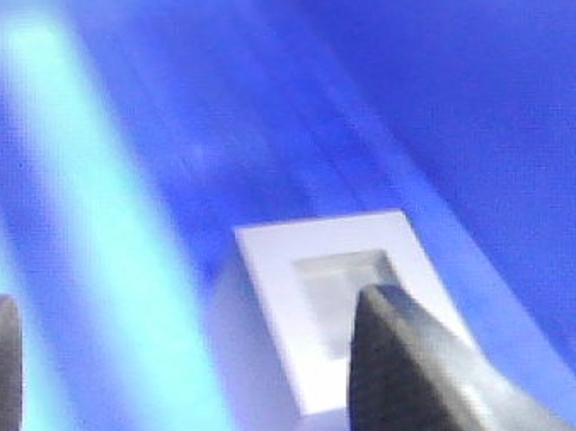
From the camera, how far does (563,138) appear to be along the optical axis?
1.544 feet

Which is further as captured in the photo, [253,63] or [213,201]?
[253,63]

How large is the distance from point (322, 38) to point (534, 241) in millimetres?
217

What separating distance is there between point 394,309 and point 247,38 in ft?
1.687

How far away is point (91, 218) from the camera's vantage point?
0.468 metres

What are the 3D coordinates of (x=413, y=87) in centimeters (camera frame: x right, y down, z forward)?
(8.1, -8.4, 55.5)

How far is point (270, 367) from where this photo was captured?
1.257 feet

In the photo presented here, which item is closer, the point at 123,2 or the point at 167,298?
the point at 167,298

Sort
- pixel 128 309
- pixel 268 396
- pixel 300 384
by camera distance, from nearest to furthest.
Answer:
1. pixel 300 384
2. pixel 268 396
3. pixel 128 309

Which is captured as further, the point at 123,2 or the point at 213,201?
the point at 123,2

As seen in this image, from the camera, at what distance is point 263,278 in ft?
1.263

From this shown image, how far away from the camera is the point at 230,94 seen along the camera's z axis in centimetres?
56.5

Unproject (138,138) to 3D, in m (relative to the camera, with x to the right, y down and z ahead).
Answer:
(-0.093, -0.048, 0.517)

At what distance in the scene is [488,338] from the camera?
1.640 ft

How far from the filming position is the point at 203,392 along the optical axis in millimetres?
426

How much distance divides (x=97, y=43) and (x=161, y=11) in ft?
0.188

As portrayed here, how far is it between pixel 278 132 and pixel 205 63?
0.075 m

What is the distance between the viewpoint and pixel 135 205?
484 mm

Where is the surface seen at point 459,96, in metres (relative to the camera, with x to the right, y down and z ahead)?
(0.104, -0.073, 0.524)

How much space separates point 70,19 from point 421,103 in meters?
0.241

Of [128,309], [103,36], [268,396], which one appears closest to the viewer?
[268,396]

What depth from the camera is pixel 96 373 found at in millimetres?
413

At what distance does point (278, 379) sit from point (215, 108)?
0.759 feet
